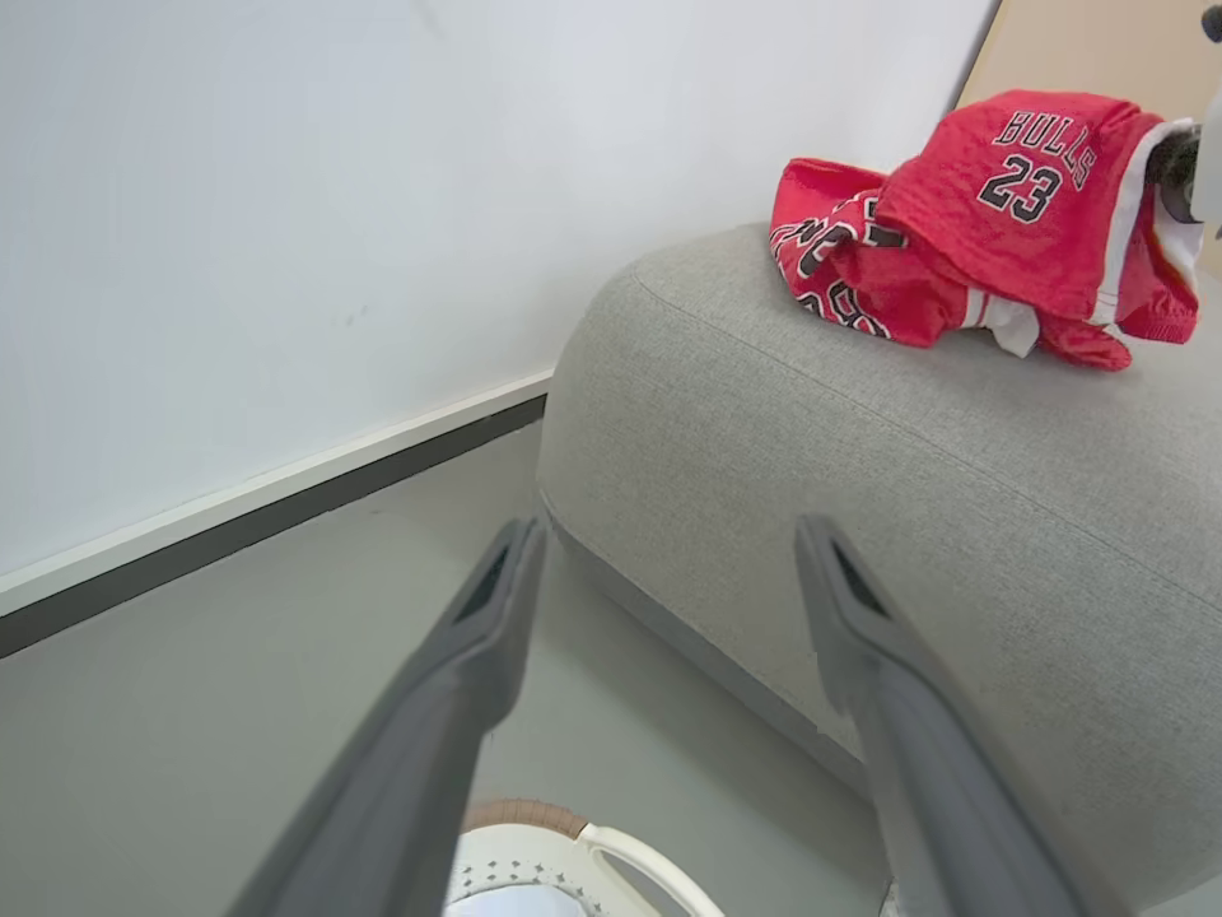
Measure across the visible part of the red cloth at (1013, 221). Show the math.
Physical size ≈ 28.3 cm
Opposite edges: (778, 192), (1196, 244)
Apparent size = √((1196 − 778)² + (244 − 192)²) = 421 px
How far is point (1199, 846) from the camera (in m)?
0.327
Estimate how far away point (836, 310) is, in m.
0.409
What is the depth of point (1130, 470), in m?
0.350
